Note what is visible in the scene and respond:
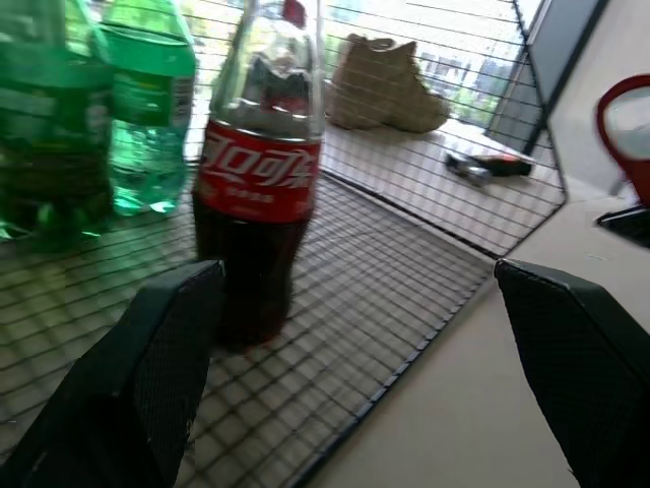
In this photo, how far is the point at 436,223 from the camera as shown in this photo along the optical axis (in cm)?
36.8

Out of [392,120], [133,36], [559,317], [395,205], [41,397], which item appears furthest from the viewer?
[392,120]

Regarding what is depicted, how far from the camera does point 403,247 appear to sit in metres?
0.316

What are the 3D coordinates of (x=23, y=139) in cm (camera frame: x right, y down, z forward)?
(-14.2, -4.8, 18.6)

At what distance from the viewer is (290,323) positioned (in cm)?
22.0

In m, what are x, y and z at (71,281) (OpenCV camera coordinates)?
(-0.134, 0.021, 0.209)

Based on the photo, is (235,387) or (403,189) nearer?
(235,387)

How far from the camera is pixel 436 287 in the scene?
0.906ft

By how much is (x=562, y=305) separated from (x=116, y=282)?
0.704 feet

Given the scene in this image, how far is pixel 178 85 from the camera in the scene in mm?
238

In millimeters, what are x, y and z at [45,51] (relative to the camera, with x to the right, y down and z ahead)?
(-126, -85, 178)

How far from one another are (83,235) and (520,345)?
0.774ft

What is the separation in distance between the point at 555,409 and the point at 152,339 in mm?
75

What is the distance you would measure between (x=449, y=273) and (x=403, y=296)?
5.3cm

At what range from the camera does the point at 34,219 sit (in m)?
0.210

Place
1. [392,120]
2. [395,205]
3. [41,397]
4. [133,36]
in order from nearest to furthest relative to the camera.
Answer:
[41,397] < [133,36] < [395,205] < [392,120]

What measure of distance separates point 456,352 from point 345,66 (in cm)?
47.6

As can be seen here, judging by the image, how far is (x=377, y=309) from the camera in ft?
0.803

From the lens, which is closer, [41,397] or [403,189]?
[41,397]

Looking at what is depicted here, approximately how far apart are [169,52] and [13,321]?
0.162m

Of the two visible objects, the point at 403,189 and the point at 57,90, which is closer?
the point at 57,90

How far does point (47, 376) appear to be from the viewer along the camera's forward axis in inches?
6.30

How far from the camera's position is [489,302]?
0.268m
